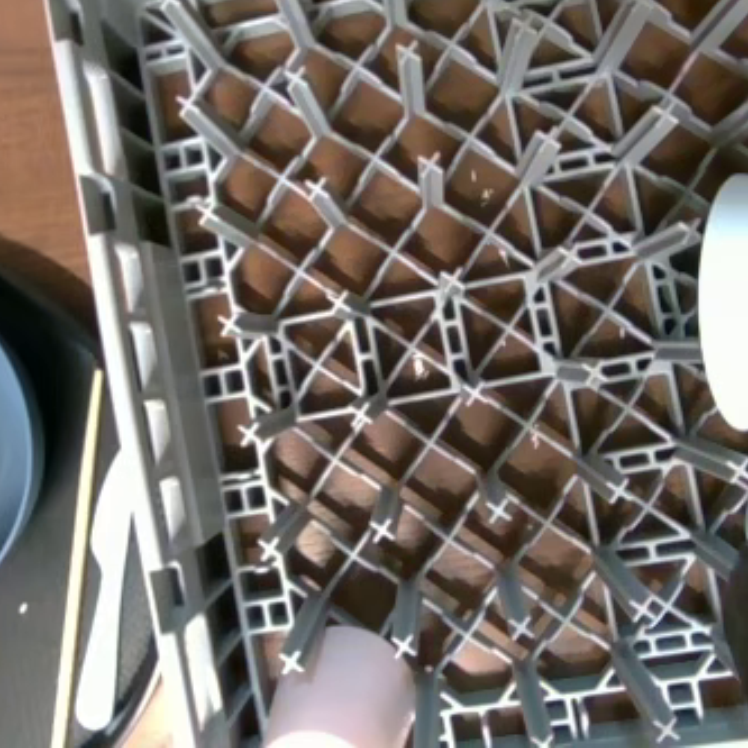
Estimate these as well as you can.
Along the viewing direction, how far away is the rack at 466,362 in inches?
15.7 in

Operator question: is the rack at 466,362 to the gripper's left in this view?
No

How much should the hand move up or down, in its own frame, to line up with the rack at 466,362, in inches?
Down 4.2 in

